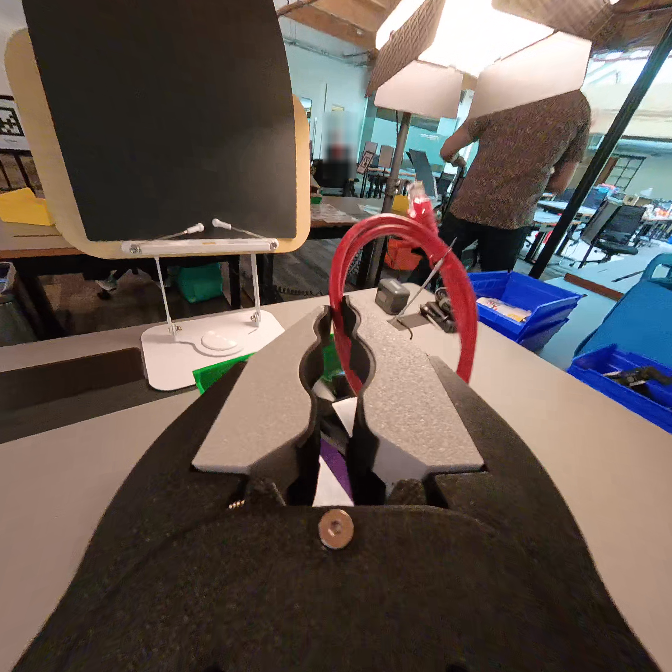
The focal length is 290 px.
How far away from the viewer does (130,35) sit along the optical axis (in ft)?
1.101

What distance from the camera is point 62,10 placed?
11.95 inches

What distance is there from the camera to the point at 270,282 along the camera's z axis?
1.928 m

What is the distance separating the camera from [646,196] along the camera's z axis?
458.2cm

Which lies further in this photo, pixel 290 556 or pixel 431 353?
pixel 431 353

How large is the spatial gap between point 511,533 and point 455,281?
12.6 cm

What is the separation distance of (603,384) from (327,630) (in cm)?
74.7

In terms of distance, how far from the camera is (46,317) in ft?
5.194

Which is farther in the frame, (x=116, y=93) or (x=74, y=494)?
(x=116, y=93)

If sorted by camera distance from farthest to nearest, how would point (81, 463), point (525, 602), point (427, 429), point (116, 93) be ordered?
point (116, 93) > point (81, 463) > point (427, 429) > point (525, 602)

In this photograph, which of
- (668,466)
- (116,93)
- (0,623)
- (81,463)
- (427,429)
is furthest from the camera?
(668,466)

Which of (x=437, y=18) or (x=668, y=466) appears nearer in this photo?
(x=437, y=18)

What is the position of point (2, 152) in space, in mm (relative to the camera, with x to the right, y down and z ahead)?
(-2158, -1188, 1848)

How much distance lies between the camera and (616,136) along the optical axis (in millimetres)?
1090

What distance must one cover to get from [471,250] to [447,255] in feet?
9.079

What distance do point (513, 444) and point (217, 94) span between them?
0.516 meters

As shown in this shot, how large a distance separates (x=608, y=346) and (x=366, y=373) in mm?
862

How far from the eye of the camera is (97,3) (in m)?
0.319

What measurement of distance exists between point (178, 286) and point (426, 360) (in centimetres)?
241.9

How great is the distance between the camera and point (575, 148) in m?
1.276

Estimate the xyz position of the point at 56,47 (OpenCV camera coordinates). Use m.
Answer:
(-0.298, -0.308, 0.304)

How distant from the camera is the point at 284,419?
0.075 metres

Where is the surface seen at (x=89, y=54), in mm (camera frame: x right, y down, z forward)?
(-275, -314, 318)
